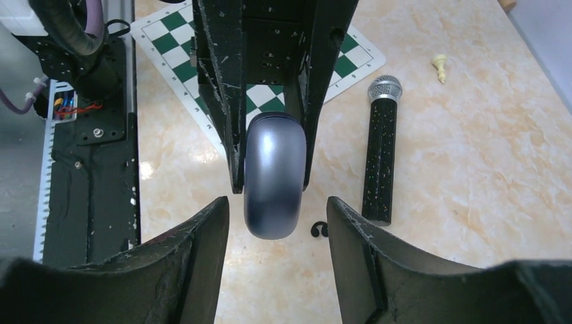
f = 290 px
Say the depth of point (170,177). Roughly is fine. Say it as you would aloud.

four hundred twenty-one millimetres

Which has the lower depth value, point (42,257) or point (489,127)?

point (42,257)

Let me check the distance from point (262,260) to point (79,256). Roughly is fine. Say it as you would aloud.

two hundred thirty-four millimetres

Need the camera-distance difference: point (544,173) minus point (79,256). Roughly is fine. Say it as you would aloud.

seventy-three millimetres

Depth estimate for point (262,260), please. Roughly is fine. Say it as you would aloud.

three hundred eighty-four millimetres

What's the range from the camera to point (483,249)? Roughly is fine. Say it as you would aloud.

three hundred ninety-nine millimetres

